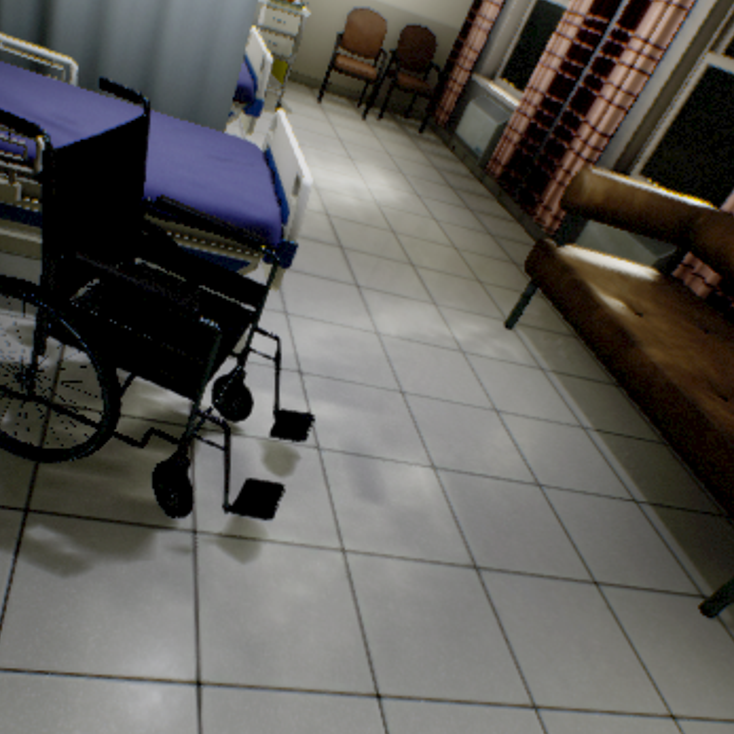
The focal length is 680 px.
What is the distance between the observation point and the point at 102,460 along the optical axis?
208 cm

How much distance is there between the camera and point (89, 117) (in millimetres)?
2748

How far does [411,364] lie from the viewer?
3.44 meters

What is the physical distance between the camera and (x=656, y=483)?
3.40 m

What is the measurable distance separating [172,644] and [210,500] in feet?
1.82

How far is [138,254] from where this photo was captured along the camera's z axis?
226 centimetres

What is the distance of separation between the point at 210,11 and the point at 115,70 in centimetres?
59

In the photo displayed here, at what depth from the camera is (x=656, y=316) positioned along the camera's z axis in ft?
11.9

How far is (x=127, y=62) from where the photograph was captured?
360 cm

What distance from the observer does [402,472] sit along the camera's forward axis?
2.68m

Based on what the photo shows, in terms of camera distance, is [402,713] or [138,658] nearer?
[138,658]

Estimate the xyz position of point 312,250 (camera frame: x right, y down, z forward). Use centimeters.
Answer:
(-36, -69, 415)

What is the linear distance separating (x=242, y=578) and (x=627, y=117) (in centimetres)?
473

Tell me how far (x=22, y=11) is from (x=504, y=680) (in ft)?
12.2

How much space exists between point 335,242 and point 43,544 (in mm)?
3026

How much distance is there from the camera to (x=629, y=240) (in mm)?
4902

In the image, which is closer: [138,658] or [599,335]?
[138,658]

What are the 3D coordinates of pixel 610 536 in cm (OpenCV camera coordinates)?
(95, 69, 289)

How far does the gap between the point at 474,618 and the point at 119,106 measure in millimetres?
2591

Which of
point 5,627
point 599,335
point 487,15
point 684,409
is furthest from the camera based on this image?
point 487,15

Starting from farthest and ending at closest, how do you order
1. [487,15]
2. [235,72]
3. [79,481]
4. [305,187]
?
[487,15] > [235,72] > [305,187] > [79,481]

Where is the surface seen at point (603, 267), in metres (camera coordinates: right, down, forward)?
(1.23, -0.51, 3.96)

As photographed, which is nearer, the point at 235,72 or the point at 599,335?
the point at 599,335
